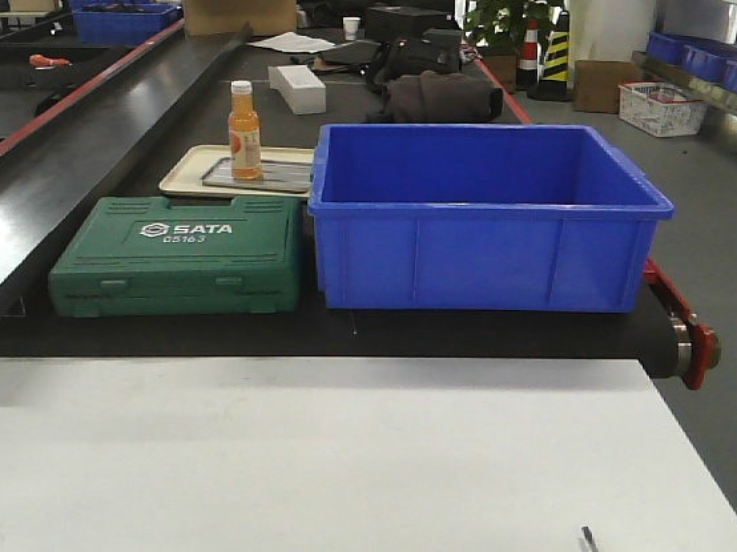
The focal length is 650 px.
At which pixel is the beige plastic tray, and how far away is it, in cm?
(188, 177), 138.0 cm
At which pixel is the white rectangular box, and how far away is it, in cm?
(303, 93), 176.9 cm
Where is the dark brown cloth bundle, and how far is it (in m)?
(431, 96), 1.572 m
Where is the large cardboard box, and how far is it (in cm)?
(213, 4), 268.4 cm
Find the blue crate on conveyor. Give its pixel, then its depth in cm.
(101, 24), 314.4 cm
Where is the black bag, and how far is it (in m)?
(437, 49), 2.120 m
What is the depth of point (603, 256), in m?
0.900
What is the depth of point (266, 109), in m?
1.802
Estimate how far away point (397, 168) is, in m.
1.185
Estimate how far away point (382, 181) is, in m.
1.195
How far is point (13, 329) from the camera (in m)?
0.924
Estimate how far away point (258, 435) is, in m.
0.787
